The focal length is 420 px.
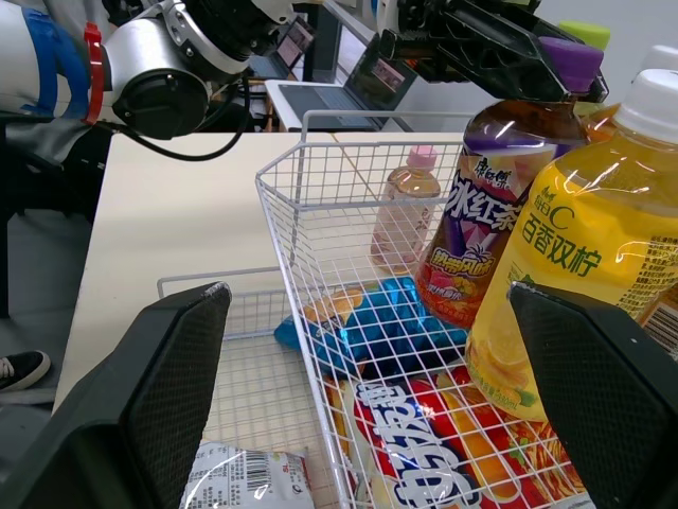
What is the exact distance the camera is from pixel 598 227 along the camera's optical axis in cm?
15.5

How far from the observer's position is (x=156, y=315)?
0.244 feet

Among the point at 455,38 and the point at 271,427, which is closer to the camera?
the point at 455,38

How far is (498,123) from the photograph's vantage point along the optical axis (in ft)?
0.66

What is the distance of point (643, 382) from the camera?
0.06 m

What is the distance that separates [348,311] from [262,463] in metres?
0.14

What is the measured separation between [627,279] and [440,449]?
6.10 inches

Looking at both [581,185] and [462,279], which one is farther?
[462,279]

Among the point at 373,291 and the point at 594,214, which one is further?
the point at 373,291

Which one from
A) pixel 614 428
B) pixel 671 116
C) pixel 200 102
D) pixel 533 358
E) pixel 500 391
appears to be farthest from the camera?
pixel 200 102

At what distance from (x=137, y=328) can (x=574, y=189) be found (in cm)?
16.2

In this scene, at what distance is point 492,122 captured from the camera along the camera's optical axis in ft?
0.67

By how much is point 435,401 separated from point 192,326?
239 mm

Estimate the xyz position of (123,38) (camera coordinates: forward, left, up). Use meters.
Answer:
(0.283, 0.146, 0.150)

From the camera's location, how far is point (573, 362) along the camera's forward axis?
3.01 inches

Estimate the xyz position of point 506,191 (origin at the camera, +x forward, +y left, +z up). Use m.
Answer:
(0.213, -0.089, 0.034)

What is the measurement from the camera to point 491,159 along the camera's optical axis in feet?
0.68

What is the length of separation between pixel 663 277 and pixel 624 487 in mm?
123

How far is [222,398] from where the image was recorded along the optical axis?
0.38 metres

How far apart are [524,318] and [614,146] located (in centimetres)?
10.7

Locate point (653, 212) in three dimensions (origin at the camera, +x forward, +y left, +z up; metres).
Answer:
(0.145, -0.113, 0.016)

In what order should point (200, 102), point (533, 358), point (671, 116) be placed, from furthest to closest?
1. point (200, 102)
2. point (671, 116)
3. point (533, 358)

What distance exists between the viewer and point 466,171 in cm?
22.5
